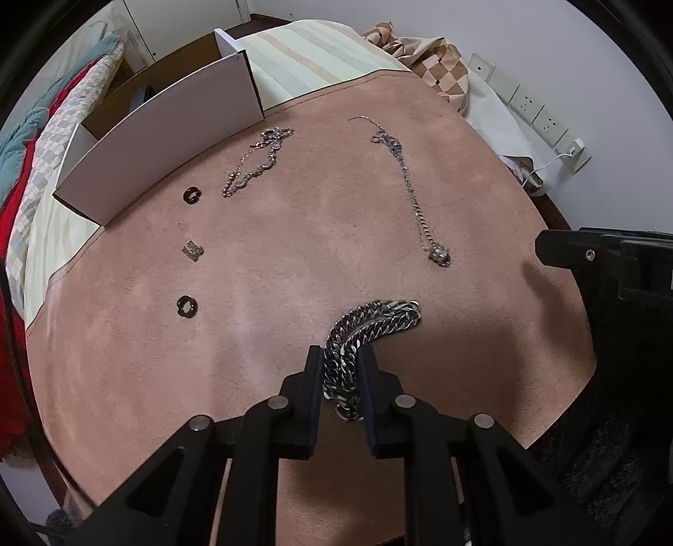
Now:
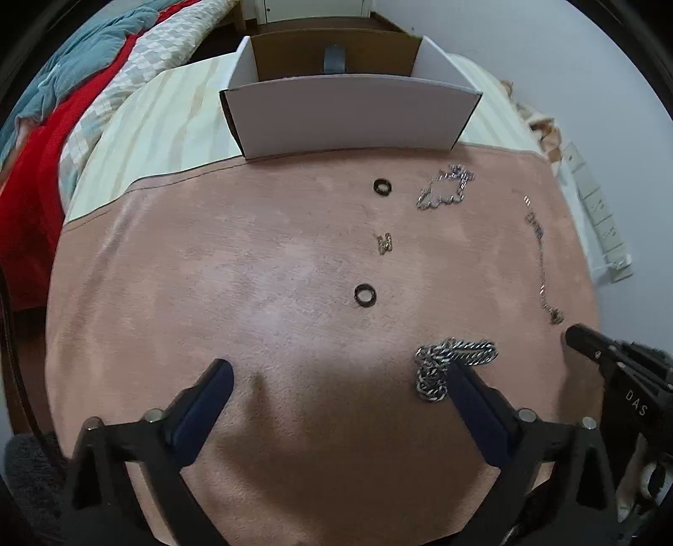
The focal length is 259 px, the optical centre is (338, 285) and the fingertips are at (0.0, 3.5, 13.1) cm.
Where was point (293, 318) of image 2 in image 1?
[148, 348]
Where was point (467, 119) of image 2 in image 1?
[252, 81]
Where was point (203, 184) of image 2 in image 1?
[85, 261]
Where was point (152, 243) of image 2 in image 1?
[68, 323]
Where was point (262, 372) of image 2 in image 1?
[143, 400]
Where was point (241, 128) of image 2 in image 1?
[84, 209]
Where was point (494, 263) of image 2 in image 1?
[326, 213]
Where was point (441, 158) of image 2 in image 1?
[254, 132]
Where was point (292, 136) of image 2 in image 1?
[120, 192]
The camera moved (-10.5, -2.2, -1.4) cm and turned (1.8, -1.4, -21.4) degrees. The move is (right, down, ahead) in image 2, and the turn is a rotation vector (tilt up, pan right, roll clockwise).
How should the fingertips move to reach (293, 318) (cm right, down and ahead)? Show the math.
Same point in image 1: (148, 348)
Lens distortion: too large to triangulate
Depth by eye ≈ 15.1 cm
Right of the camera = (x − centre x) × depth / focal length = (293 − 338) × 15.1 / 259 = -2.6 cm
Down from the camera = (y − centre y) × depth / focal length = (318 − 285) × 15.1 / 259 = 1.9 cm
Offset = (right, down, depth) − fingertips = (-2.6, 1.9, 15.1) − (0.0, 3.5, 13.1) = (-2.6, -1.6, 2.0) cm
If I closed now, would that point be between the fingertips? no
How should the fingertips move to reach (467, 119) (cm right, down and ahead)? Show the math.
Same point in image 1: (252, 81)
Lens distortion: too large to triangulate
Depth by eye ≈ 15.7 cm
Right of the camera ≈ 10.3 cm
Down from the camera ≈ -13.3 cm
Offset = (right, down, depth) − fingertips = (10.3, -13.3, 15.7) − (0.0, 3.5, 13.1) = (10.3, -16.8, 2.6) cm
If I closed now, would that point be between the fingertips? no
